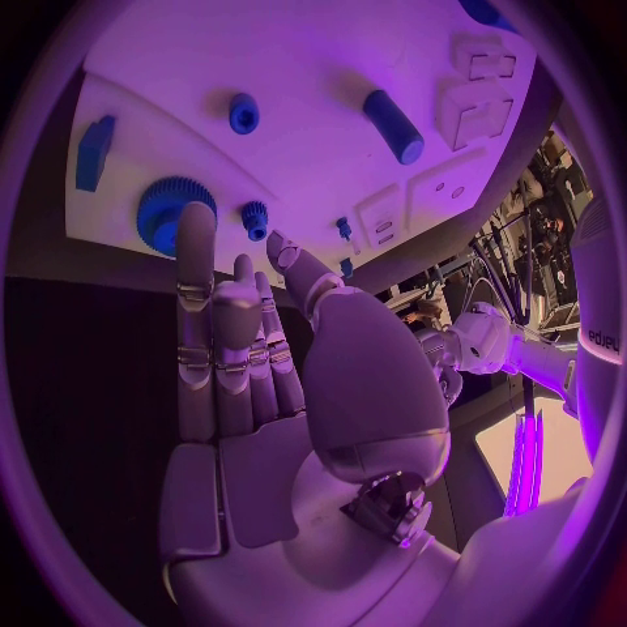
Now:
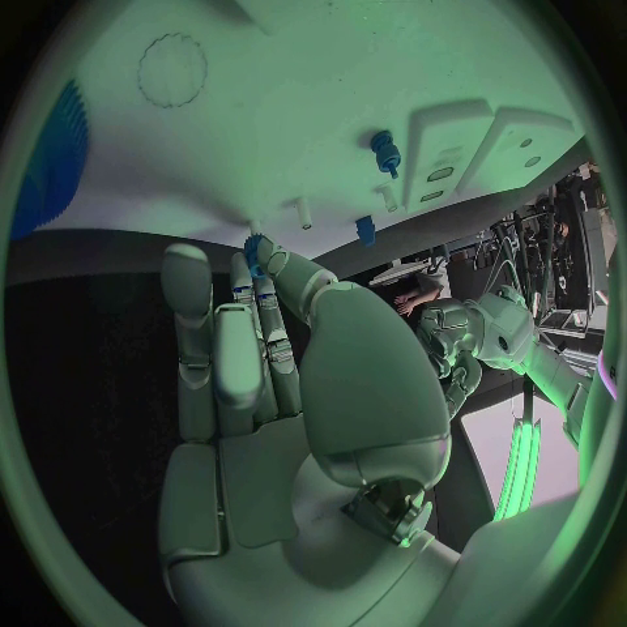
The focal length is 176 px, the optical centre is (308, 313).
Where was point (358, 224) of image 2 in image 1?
[341, 264]
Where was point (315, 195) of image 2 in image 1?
[310, 252]
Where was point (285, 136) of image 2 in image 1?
[294, 230]
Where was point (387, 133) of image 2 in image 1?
[342, 218]
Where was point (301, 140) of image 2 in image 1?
[301, 230]
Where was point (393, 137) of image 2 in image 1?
[347, 218]
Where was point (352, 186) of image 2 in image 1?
[331, 244]
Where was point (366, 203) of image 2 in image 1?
[343, 251]
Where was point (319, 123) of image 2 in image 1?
[308, 223]
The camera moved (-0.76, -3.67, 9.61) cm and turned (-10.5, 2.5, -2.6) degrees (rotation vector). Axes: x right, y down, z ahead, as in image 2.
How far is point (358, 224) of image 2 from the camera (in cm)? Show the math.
In image 1: (341, 264)
Lens distortion: too large to triangulate
Estimated depth ≈ 17.7 cm
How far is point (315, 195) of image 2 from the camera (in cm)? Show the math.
In image 1: (310, 252)
Lens distortion: too large to triangulate
Estimated depth ≈ 12.0 cm
